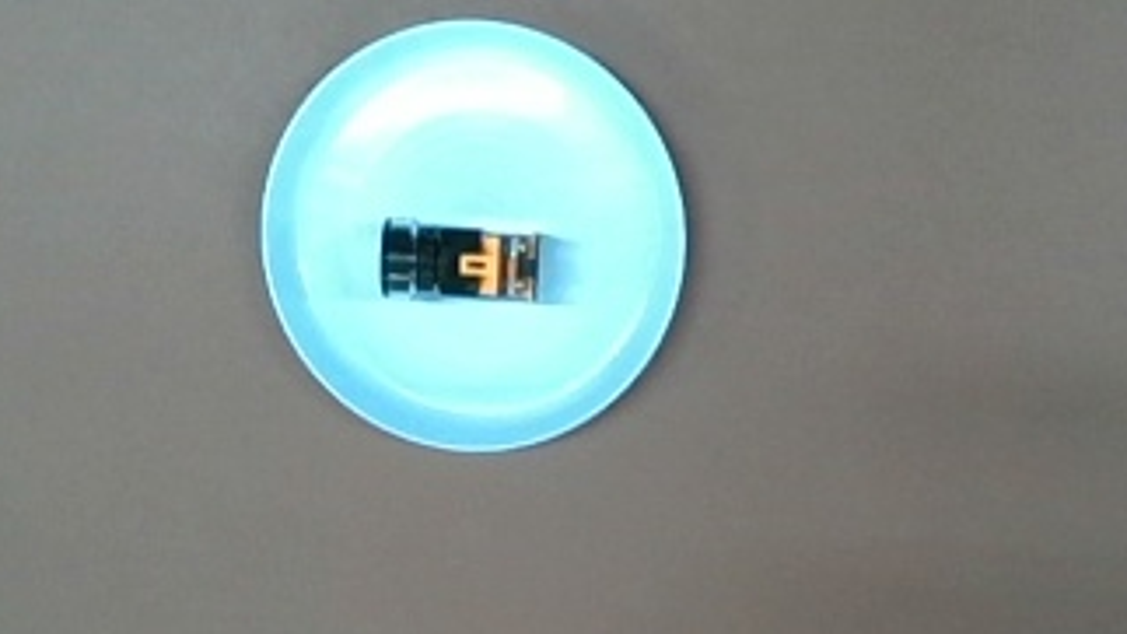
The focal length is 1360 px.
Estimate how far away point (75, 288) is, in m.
0.62
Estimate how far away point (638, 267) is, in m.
0.60
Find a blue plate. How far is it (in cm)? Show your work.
Location: (463, 120)
Edges: (474, 22), (474, 450)
Size in the image = 450 - 22 = 428 px
True size ≈ 18.5 cm
Depth = focal length · true size / size in the image = 1360 · 18.5 / 428 = 58.8 cm
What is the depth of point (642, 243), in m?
0.60
